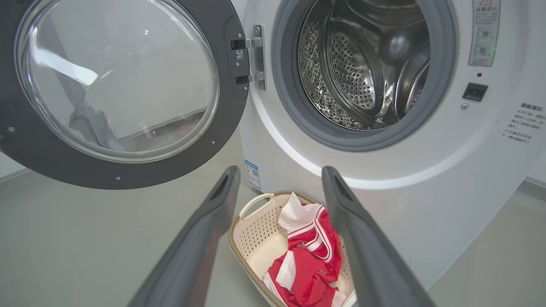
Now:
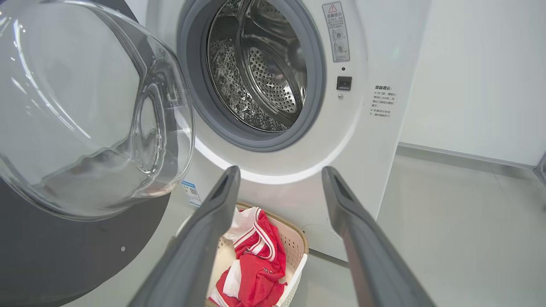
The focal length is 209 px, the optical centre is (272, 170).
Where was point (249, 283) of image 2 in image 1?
[304, 280]
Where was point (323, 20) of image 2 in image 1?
[468, 13]
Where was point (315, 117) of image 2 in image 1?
[422, 124]
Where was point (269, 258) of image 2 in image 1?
[325, 259]
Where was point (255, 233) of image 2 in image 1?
[313, 229]
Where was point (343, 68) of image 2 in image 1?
[479, 74]
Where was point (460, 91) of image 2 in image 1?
out of view
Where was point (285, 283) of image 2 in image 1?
[335, 287]
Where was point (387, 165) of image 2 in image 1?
[502, 197]
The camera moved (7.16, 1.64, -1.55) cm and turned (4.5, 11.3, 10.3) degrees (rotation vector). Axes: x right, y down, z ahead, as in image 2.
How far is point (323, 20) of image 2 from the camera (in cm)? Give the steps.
Match in image 1: (468, 13)
Lens distortion: too large to triangulate
Depth: about 29.1 cm
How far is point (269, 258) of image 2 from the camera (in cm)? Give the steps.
Match in image 1: (325, 259)
Lens distortion: small
With the camera's turn undone = (325, 259) rotated by (-4.5, -11.3, -10.3) degrees = (300, 268)
Parallax in x = 300 - 269 = 31 px
Pixels from centre = 300 - 272 = 28 px
Depth = (focal length * move right - pixels from centre * move ahead) / parallax = (209 * 7.16 - 28 * (-1.55)) / 31 = (1496.44 - (-43.4)) / 31 = 1539.84 / 31 = 49.7 cm
